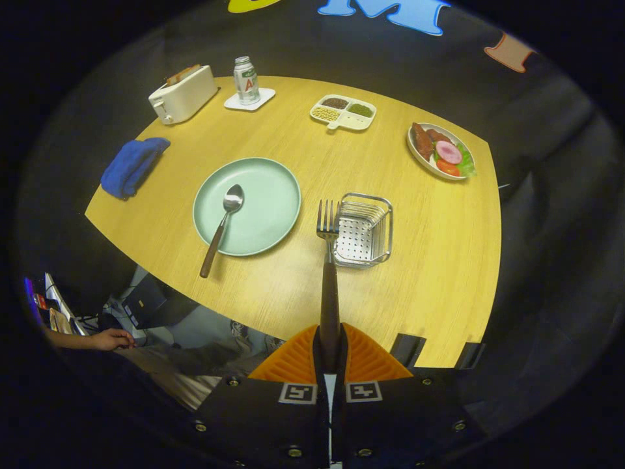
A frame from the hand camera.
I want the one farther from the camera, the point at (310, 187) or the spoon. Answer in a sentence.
The point at (310, 187) is more distant.
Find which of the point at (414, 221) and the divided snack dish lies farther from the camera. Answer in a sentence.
The more distant is the divided snack dish.
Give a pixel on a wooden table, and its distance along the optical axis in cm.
(439, 273), 33.5 centimeters
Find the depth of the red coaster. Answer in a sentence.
No red coaster in view, so I can't say.
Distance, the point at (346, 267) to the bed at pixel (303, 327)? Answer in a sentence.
I don't see any bed in this image.
